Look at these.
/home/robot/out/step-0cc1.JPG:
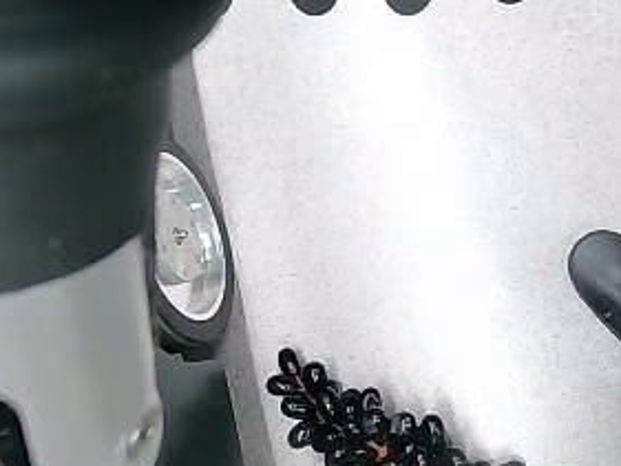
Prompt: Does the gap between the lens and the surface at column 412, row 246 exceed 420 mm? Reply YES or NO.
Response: YES.

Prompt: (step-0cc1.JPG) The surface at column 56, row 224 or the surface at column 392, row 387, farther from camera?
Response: That's the surface at column 392, row 387.

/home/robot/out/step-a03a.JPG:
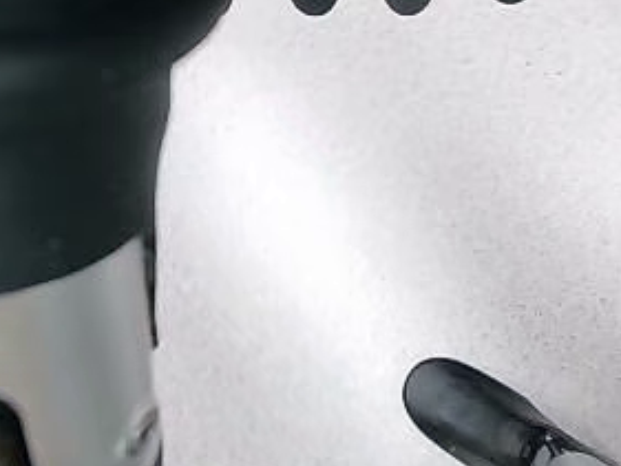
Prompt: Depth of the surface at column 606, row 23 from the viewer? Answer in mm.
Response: 648 mm or so.

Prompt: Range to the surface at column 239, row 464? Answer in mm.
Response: Its depth is about 609 mm.

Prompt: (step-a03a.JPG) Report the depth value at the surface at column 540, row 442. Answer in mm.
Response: Somewhere near 518 mm.

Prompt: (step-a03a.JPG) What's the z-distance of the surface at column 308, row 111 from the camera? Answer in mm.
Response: 685 mm.

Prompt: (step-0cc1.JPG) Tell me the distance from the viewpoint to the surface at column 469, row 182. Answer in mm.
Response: The surface at column 469, row 182 sits about 641 mm away.

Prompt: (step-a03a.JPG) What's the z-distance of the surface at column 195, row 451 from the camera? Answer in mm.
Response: Approximately 619 mm.

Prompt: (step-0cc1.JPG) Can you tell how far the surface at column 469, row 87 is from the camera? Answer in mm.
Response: Somewhere near 657 mm.

